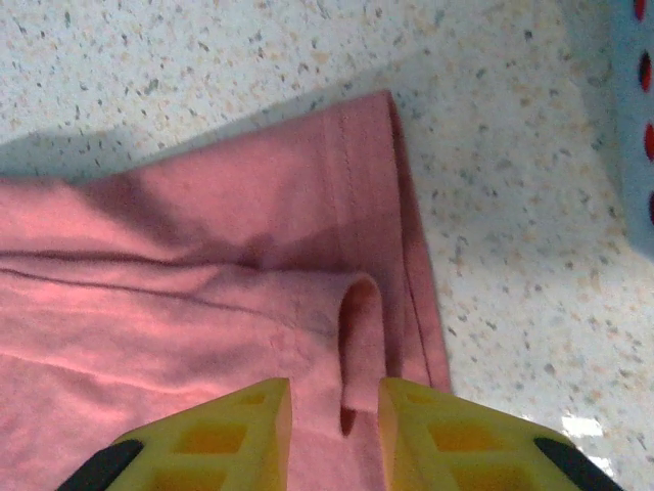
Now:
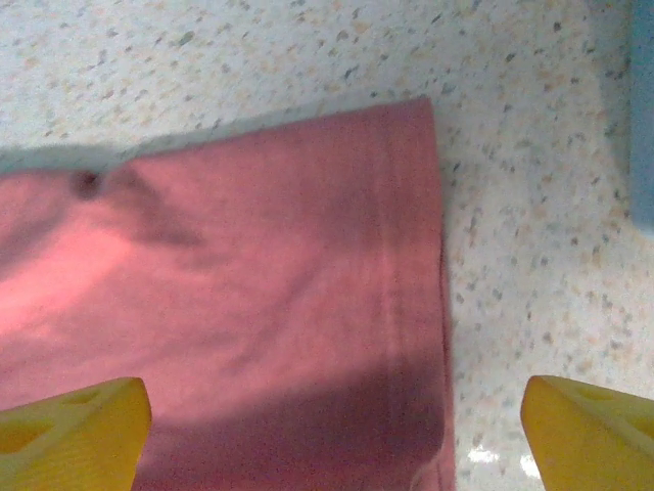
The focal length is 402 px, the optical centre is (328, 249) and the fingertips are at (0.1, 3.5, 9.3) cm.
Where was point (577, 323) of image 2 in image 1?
[580, 351]
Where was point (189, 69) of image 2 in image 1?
[158, 116]
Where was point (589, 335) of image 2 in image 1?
[593, 363]
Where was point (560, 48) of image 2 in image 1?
[534, 58]
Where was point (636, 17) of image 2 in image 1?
[615, 11]
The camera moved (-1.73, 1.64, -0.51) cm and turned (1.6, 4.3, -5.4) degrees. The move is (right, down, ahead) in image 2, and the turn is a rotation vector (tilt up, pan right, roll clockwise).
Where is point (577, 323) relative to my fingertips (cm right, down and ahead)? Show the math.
In image 1: (580, 351)
Lens distortion: small
Corrected for the turn = (580, 351) rotated by (-1.6, -4.3, 5.4) degrees = (531, 380)
Shift in y = 380 - 323 = 57 px
Pixels from centre = 380 - 249 = 131 px
Depth = (focal length * move down - pixels from centre * move ahead) / shift = (402 * 1.64 - 131 * (-0.51)) / 57 = (659.28 - (-66.81)) / 57 = 726.09 / 57 = 12.7 cm
Right of the camera = (x - centre x) * depth / focal length = (577 - 328) * 12.7 / 402 = 7.9 cm
Down from the camera = (y - centre y) * depth / focal length = (323 - 249) * 12.7 / 402 = 2.3 cm
Offset = (right, down, depth) - fingertips = (7.9, 2.3, 12.7) - (0.1, 3.5, 9.3) = (7.8, -1.2, 3.4) cm
Between the fingers? no
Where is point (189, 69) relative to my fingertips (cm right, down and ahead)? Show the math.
In image 1: (158, 116)
Lens distortion: small
Corrected for the turn = (158, 116) rotated by (-1.6, -4.3, 5.4) degrees = (136, 107)
Shift in x = 136 - 189 = -53 px
Pixels from centre = 136 - 328 = -192 px
Depth = (focal length * move right - pixels from centre * move ahead) / shift = (402 * (-1.73) - (-192) * (-0.51)) / (-53) = (-695.46 - 97.92) / (-53) = -793.38 / (-53) = 15.0 cm
Right of the camera = (x - centre x) * depth / focal length = (189 - 328) * 15.0 / 402 = -5.2 cm
Down from the camera = (y - centre y) * depth / focal length = (69 - 249) * 15.0 / 402 = -6.7 cm
Offset = (right, down, depth) - fingertips = (-5.2, -6.7, 15.0) - (0.1, 3.5, 9.3) = (-5.3, -10.2, 5.7) cm
Between the fingers? no
